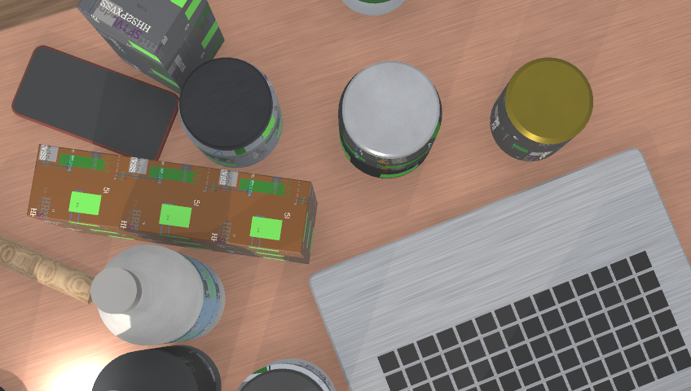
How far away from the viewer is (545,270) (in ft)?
3.261

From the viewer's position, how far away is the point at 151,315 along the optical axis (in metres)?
0.776

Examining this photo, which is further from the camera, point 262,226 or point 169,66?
point 169,66

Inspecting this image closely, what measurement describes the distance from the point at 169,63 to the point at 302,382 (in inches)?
11.16

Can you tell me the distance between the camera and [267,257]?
0.992 metres

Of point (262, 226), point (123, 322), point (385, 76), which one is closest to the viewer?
point (123, 322)

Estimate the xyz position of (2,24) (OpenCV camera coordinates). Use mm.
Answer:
(-582, -290, 1847)

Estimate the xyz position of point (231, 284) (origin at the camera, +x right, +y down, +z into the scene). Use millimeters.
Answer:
(-106, 82, 1006)

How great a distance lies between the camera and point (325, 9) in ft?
3.395

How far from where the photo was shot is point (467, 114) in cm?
102.3

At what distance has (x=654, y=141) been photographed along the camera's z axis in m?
1.019

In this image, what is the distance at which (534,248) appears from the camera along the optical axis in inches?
39.22

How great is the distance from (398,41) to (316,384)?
1.153ft

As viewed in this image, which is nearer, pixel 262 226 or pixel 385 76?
pixel 262 226

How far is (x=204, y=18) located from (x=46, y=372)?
1.166ft

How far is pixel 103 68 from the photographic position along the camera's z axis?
102.1cm

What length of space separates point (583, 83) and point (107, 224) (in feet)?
1.335

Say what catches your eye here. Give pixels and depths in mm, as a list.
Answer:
- jar (389, 119): 901 mm
- phone (95, 103): 1017 mm
